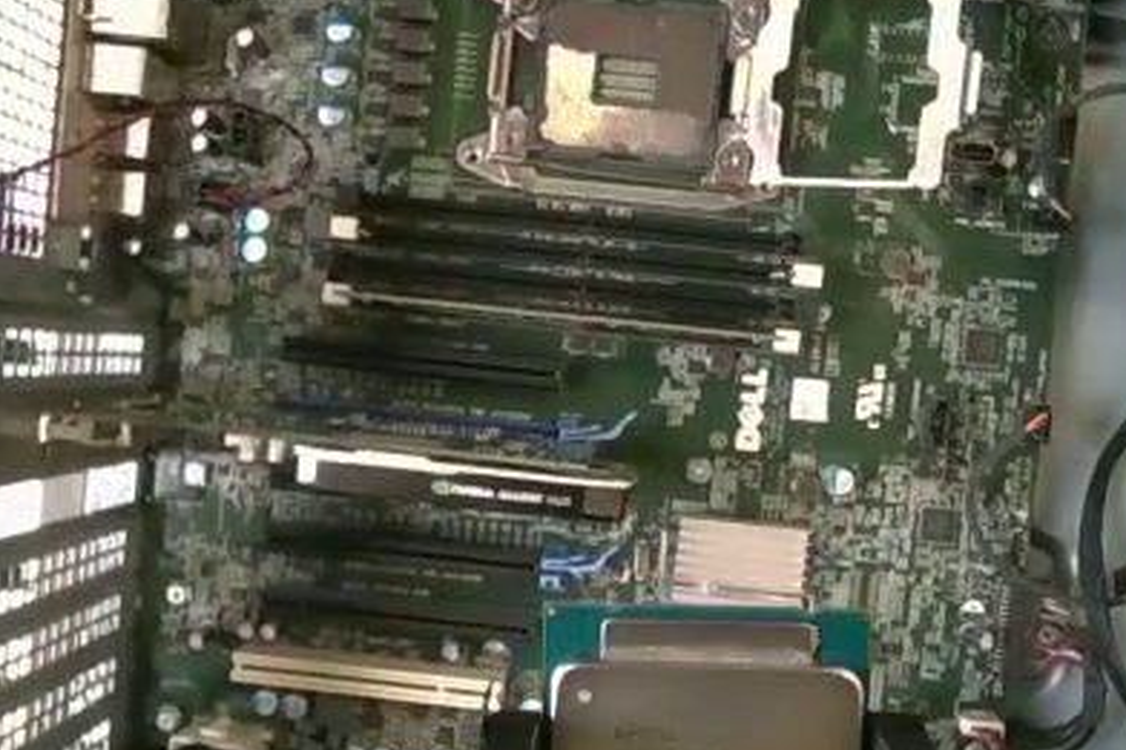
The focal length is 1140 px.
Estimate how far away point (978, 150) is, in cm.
35.0
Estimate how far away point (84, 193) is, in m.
0.344
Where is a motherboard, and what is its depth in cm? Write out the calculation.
Pixel: (610, 251)
Opposite edges: (149, 251), (1048, 331)
Apparent size = √((1048 − 149)² + (331 − 251)²) = 903 px
Actual size ≈ 29.0 cm
Distance from the camera = focal length × actual size ÷ apparent size = 1140 × 29.0 ÷ 903 = 36.6 cm
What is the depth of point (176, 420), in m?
0.302
